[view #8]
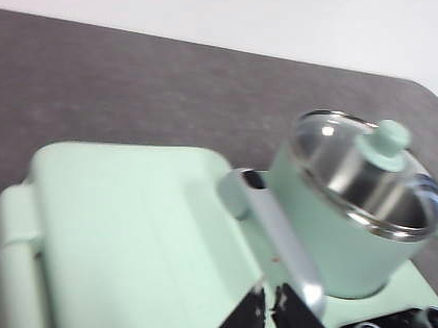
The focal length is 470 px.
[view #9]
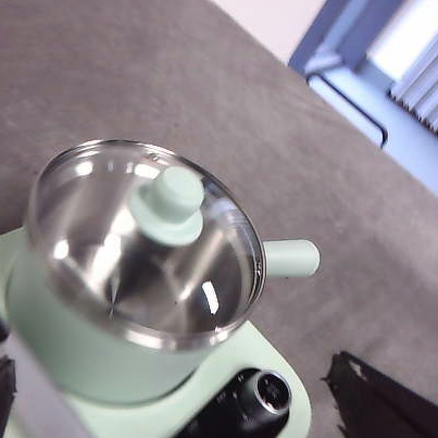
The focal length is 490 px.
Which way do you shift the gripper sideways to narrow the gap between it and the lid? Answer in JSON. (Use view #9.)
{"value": "left"}
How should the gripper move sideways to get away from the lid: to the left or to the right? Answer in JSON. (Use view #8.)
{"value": "left"}
